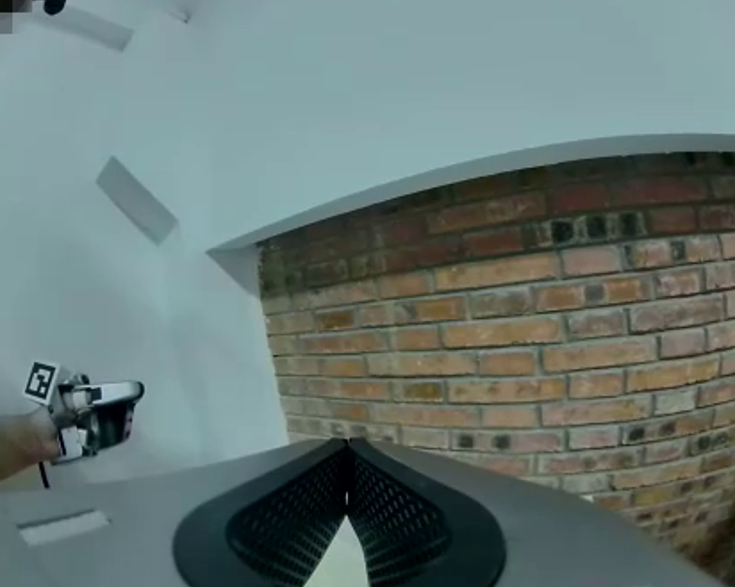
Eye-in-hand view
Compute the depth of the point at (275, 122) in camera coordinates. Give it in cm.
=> 48.3 cm.
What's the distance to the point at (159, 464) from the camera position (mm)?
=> 497 mm.
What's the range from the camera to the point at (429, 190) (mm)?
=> 529 mm.
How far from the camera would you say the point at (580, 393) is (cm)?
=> 42.9 cm.
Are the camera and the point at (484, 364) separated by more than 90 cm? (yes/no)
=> No.
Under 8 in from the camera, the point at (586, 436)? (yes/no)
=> No.
